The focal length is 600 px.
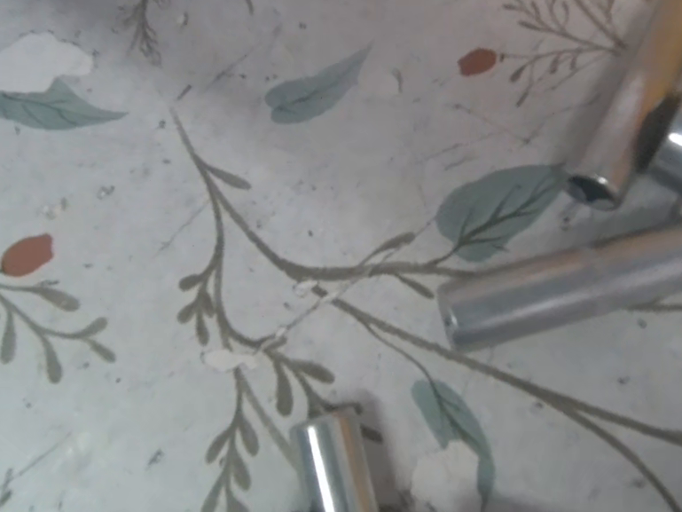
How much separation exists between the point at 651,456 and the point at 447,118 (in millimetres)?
70

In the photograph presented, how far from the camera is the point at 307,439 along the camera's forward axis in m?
0.104

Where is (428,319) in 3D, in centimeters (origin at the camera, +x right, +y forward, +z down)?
(1.7, 11.4, 1.1)

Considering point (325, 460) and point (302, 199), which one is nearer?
point (325, 460)

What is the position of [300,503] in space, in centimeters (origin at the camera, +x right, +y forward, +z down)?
(-0.7, 10.8, 4.0)

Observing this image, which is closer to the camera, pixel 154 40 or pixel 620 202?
pixel 620 202

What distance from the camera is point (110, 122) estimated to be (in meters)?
0.132

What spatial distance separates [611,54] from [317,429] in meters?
0.093

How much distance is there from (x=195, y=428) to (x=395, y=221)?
5.3cm

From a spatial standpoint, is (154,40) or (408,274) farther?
(154,40)

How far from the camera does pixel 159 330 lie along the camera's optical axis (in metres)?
0.119

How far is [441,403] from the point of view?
0.359 ft

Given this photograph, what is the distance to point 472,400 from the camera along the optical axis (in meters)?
0.109

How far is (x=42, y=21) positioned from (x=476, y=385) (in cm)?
12.5

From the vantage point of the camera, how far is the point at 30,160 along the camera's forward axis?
13.2cm

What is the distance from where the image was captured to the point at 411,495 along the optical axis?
10.6 cm

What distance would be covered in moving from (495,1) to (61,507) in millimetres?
129

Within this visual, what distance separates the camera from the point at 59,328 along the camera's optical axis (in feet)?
0.398

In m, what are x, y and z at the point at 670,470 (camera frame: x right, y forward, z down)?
(0.057, 0.102, 0.034)

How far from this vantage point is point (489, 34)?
127 mm

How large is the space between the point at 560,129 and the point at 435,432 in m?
0.061
